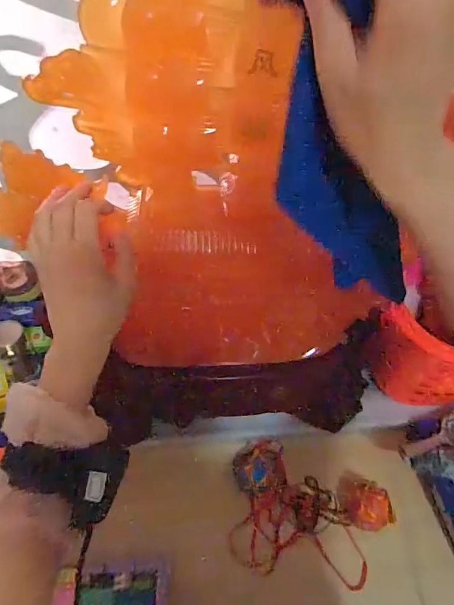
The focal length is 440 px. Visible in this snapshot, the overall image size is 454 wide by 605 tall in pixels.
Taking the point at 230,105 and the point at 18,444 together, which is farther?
the point at 230,105

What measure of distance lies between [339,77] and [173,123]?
0.221m

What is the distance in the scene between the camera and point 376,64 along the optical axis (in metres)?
0.215

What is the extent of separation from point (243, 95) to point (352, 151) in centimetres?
18.8

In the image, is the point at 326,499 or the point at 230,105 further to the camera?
the point at 326,499

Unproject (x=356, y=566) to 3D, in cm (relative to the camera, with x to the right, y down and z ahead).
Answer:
(19.2, 39.0, 64.4)

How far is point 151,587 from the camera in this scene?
0.587 m

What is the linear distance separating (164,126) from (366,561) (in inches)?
25.76

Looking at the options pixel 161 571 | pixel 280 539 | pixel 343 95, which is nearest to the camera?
pixel 343 95

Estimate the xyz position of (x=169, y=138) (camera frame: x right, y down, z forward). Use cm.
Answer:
(-5.6, -16.1, 42.7)

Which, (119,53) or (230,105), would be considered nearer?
(119,53)

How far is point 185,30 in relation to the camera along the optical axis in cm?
35.3

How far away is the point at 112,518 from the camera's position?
0.625 meters

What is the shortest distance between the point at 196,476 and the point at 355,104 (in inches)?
22.85

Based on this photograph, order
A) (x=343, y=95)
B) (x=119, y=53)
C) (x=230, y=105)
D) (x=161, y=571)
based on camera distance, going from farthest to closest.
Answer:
(x=161, y=571)
(x=230, y=105)
(x=119, y=53)
(x=343, y=95)

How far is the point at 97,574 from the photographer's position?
589 mm

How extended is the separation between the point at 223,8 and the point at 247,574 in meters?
0.689

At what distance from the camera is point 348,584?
0.635 metres

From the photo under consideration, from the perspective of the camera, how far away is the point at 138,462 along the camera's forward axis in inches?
25.94

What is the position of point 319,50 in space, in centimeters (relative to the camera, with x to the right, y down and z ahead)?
(4.9, -13.3, 23.0)

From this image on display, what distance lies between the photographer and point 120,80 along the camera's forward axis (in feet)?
1.221

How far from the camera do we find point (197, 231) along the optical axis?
0.565 metres

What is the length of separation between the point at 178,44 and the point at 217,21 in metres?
0.037
